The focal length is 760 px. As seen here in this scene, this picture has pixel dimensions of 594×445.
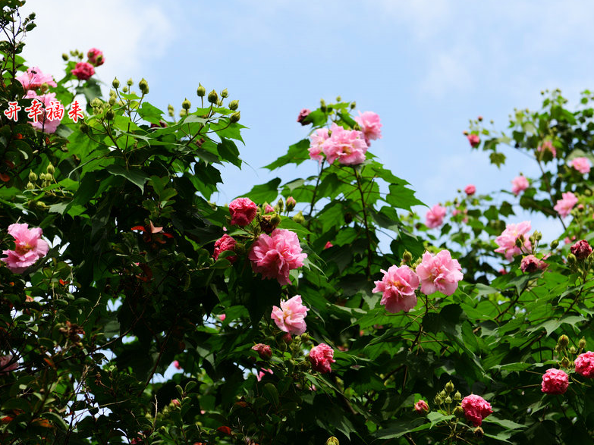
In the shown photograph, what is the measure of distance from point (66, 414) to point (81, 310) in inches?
12.4

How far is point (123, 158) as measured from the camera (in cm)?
244

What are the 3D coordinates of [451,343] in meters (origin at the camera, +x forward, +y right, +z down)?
(2.64, 0.54, 0.43)

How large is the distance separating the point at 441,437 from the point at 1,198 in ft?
5.72

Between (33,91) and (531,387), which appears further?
(33,91)

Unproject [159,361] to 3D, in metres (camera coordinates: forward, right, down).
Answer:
(2.60, -0.47, 0.48)

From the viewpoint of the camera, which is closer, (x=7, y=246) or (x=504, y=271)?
(x=7, y=246)

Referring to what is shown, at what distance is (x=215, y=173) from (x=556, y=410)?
151 cm

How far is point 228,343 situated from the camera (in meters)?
2.64

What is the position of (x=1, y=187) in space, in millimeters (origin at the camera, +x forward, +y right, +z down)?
(2708, -1037, -121)

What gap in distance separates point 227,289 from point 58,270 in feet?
1.74

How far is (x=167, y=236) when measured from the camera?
2327 millimetres

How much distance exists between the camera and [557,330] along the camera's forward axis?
276 cm

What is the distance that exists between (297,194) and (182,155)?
0.83m

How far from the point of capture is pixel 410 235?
120 inches

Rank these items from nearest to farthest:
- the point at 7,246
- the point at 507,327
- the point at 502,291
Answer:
the point at 7,246, the point at 507,327, the point at 502,291

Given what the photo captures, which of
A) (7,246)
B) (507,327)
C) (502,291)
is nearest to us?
(7,246)

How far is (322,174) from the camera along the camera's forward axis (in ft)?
10.3

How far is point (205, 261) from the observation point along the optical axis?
237 centimetres

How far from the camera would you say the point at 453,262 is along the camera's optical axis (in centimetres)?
246

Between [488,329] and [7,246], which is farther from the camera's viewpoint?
[488,329]

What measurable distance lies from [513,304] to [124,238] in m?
1.58

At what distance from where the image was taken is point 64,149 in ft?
9.41
